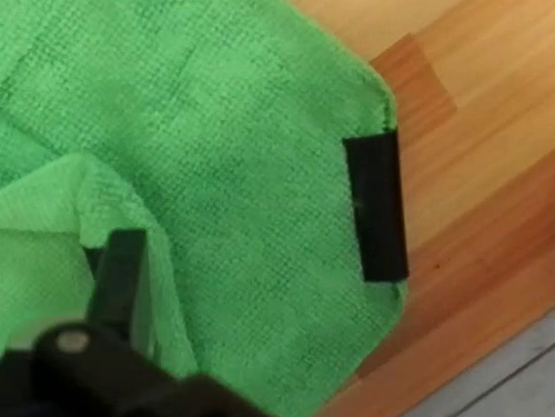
**Question:** What's the front-to-back distance from the point at (27,264) to the point at (551,293), relative to the camera? Reply in plain English.
**Answer:** The distance from the camera to the point at (551,293) exceeds that to the point at (27,264) by 3.8 centimetres.

**Question:** So how far is the point at (6,122) from the point at (551,293)? Reply in plain English.
**Answer:** The distance from the point at (6,122) to the point at (551,293) is 18.8 centimetres.

**Question:** how far is it the point at (353,333) to the point at (27,264)
Reply in plain English.
**Answer:** The straight-line distance between the point at (353,333) and the point at (27,264) is 10.8 centimetres.

**Question:** Which of these two is further from the camera: the point at (92,371), the point at (127,113)? Reply in plain English.
**Answer:** Looking at the point at (92,371) and the point at (127,113), the one further back is the point at (127,113).

**Question:** I'd like the distance from the camera to the point at (361,201). Reply in plain English.
**Answer:** The camera sees the point at (361,201) at a depth of 25.7 centimetres.

**Question:** As seen in the photo, which lies farther from the camera: the point at (6,122) or the point at (353,333)? Reply in plain English.
**Answer:** Ranking the point at (6,122) and the point at (353,333) by depth, the farther comes out as the point at (353,333).

**Question:** Using depth, how far is the point at (361,201) from the point at (127,113)? Reply in plain English.
**Answer:** Straight-line distance, the point at (361,201) to the point at (127,113): 7.8 centimetres.

